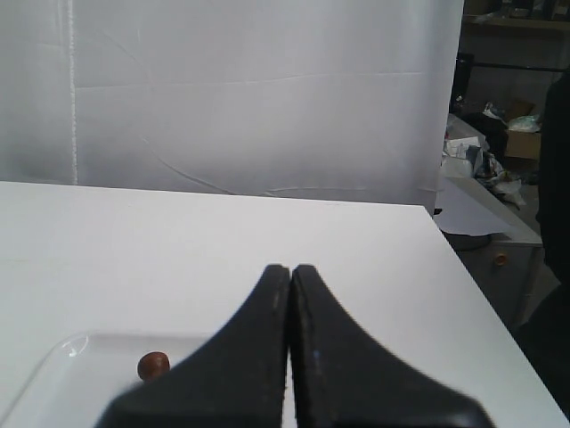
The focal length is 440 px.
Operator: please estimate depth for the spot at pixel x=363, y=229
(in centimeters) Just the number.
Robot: 63.2
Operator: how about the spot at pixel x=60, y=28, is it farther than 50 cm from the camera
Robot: yes
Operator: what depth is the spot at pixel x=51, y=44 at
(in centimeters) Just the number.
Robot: 71.3
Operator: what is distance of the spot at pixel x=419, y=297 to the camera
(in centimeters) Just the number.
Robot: 49.2
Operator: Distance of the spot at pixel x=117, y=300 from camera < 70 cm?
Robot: yes
